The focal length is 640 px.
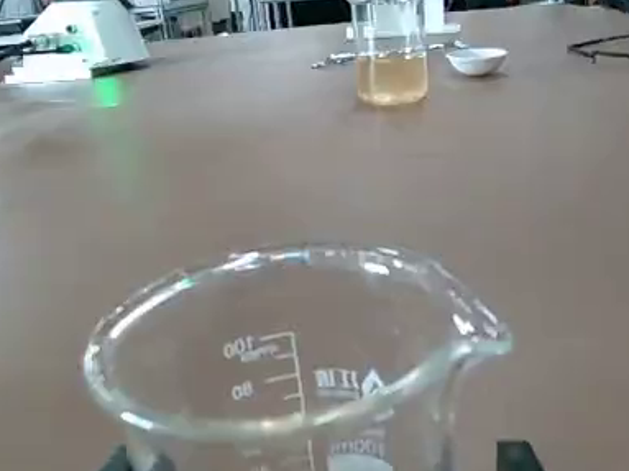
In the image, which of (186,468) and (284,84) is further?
(284,84)

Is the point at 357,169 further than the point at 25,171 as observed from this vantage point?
No

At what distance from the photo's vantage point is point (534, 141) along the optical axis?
17.51 inches

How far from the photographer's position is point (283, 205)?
373mm

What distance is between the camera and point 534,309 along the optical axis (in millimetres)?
232

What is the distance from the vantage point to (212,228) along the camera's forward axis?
0.350 meters

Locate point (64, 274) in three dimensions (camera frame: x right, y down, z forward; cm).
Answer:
(-11.9, 1.9, 31.4)

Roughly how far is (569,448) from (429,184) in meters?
0.232

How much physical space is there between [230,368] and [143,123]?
553mm

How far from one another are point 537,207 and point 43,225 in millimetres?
283

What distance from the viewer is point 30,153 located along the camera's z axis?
571 millimetres

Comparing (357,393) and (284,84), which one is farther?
(284,84)

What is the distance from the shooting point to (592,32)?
100.0cm

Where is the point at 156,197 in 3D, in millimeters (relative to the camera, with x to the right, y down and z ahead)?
(-99, -24, 412)

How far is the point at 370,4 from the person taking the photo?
0.587m

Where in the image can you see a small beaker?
(298, 420)

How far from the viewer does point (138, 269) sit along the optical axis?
308 mm

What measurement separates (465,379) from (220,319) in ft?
0.322
